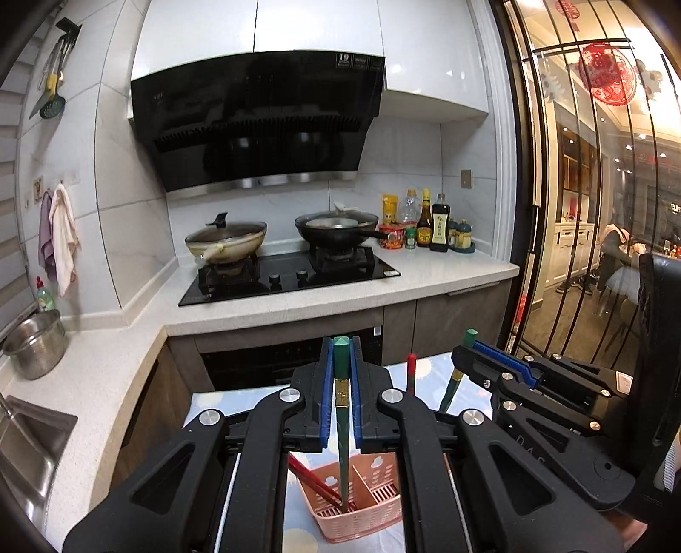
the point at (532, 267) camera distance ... 922 millimetres
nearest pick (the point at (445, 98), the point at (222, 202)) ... the point at (445, 98)
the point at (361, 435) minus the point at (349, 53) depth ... -573 millimetres
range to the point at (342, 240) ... 926 millimetres
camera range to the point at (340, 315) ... 767 millimetres
